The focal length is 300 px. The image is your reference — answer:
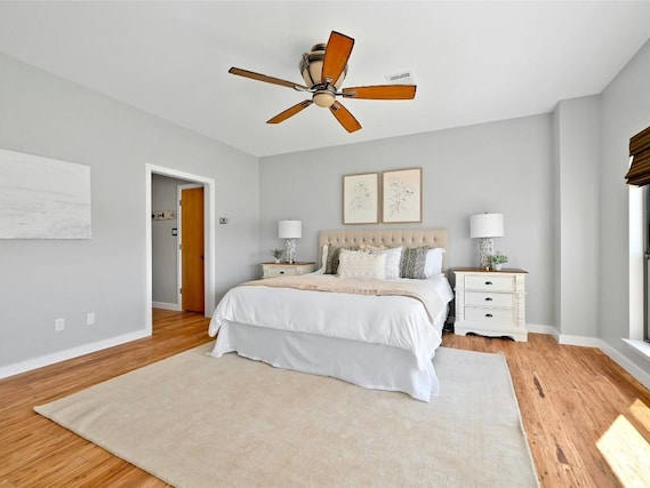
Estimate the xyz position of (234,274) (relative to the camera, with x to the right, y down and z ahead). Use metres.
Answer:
(-1.48, 0.51, 5.01)

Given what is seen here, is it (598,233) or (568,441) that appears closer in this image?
(568,441)

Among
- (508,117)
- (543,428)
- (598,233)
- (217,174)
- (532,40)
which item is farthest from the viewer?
(217,174)

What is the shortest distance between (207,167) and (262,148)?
968mm

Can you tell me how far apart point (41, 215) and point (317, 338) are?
8.88 feet

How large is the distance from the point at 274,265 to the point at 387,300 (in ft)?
9.34

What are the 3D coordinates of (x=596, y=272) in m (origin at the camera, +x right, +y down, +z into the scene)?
(2.89, 0.30, 3.03)

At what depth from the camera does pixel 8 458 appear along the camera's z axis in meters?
1.61

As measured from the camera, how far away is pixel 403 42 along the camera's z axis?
2273mm

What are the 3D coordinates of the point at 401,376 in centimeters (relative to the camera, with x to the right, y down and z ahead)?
(57, 97, 215)

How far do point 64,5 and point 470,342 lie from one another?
448 cm

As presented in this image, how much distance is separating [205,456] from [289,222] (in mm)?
3517

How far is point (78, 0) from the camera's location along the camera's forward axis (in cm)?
199

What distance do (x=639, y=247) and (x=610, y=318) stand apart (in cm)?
79

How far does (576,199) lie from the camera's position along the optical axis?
3.12 metres

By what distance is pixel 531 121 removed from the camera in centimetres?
357

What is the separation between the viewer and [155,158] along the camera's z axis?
379cm

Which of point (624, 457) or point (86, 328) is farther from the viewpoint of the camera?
point (86, 328)

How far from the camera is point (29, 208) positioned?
107 inches

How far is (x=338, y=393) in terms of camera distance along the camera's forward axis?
2.17 m

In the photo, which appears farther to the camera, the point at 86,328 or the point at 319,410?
the point at 86,328

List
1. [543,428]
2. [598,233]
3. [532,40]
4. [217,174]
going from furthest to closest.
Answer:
1. [217,174]
2. [598,233]
3. [532,40]
4. [543,428]

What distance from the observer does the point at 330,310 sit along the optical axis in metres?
2.38
